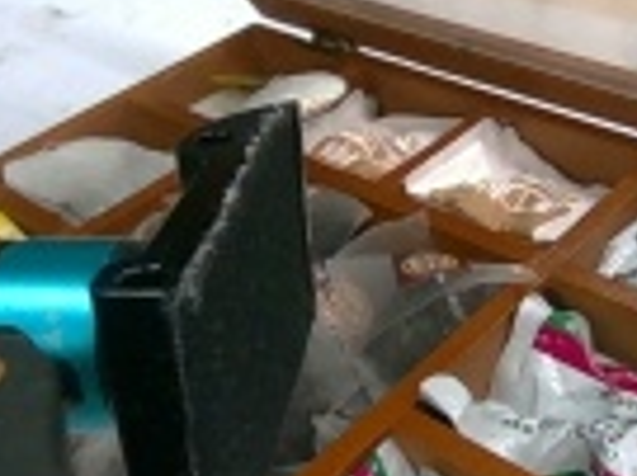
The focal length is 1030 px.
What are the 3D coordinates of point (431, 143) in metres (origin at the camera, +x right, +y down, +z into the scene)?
(0.037, -0.030, 0.325)

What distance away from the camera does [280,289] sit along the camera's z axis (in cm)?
10.7

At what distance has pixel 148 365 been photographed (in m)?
0.083

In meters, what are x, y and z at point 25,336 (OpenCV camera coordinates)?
(-0.022, 0.008, 0.086)

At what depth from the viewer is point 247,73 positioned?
41.4 centimetres

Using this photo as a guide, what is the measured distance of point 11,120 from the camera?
1.666 ft

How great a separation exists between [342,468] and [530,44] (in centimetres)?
15.2

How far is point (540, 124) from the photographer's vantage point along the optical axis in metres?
0.325

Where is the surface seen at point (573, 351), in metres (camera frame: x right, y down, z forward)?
(0.062, 0.027, 0.241)

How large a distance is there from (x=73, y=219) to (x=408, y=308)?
0.403 ft

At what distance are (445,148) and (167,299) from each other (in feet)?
0.806

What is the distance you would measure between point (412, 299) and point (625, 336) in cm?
5.5

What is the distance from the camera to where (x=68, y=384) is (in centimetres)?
8.8

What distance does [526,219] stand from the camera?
0.289 m

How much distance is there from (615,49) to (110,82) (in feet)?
1.003

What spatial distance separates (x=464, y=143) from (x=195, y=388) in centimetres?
24.8

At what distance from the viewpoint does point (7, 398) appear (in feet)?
0.250

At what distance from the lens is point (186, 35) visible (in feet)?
1.828
